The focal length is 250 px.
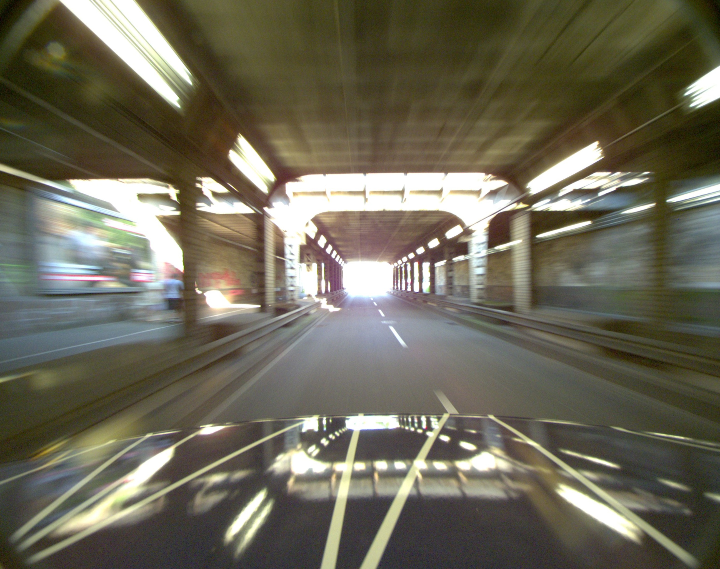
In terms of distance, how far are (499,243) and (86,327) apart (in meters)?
22.7

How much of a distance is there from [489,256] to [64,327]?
81.1 ft

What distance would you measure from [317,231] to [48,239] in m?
9.12

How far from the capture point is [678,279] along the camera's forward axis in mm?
3921

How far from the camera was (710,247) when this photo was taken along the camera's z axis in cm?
795

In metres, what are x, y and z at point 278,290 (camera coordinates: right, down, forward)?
(-8.76, 0.33, 26.78)

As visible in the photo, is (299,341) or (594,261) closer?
(299,341)

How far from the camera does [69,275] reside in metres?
7.65

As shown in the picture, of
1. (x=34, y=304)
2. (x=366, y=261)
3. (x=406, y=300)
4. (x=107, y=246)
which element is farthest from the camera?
(x=366, y=261)

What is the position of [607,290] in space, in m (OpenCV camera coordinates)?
(10.90, 0.12, 11.22)

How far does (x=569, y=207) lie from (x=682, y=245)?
28.3 ft

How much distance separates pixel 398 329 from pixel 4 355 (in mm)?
9622

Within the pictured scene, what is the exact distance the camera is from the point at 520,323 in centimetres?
682

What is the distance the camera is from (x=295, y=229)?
10.6m

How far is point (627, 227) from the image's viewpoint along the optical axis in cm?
1042

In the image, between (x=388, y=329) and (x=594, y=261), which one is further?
(x=594, y=261)

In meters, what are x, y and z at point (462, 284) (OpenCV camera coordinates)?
(10.96, -0.36, 27.41)

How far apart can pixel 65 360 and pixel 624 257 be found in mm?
18123

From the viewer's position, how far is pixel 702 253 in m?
8.15

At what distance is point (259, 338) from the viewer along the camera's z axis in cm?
575

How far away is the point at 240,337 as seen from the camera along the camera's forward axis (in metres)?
5.00

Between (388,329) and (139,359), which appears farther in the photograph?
(388,329)

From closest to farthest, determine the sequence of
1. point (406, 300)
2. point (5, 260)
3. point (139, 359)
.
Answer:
1. point (139, 359)
2. point (5, 260)
3. point (406, 300)
